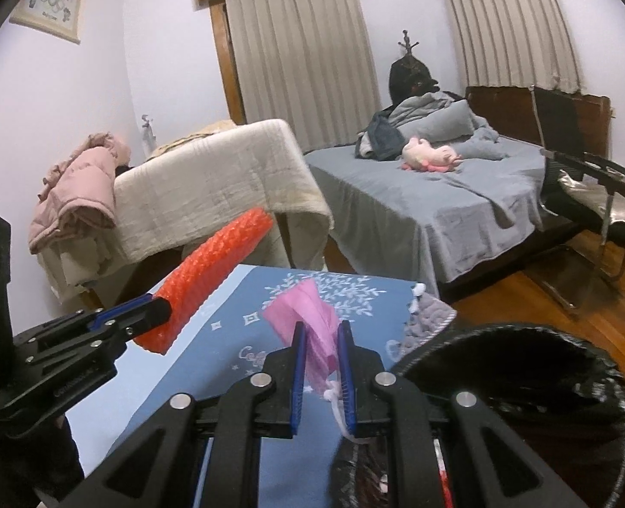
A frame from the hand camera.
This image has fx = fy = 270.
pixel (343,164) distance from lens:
157 centimeters
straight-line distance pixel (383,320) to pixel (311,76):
268 centimeters
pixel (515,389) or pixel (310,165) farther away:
pixel (310,165)
